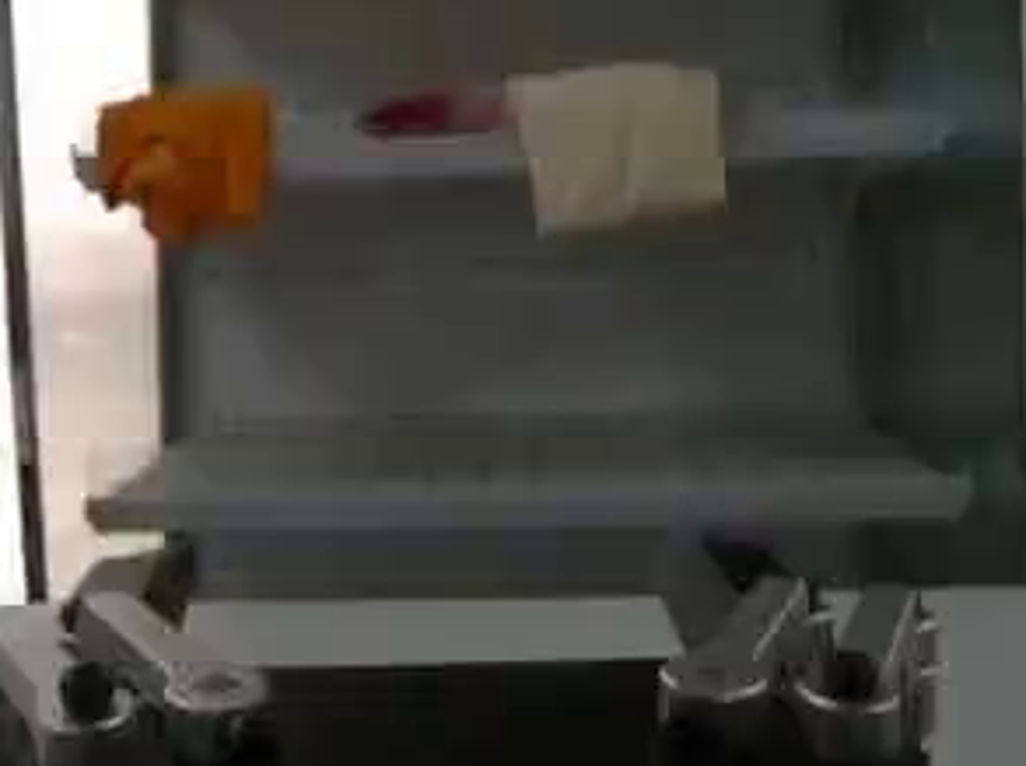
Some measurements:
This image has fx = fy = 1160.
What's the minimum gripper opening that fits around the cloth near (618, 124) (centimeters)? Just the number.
18.8
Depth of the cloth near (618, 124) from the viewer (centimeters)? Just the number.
114.5
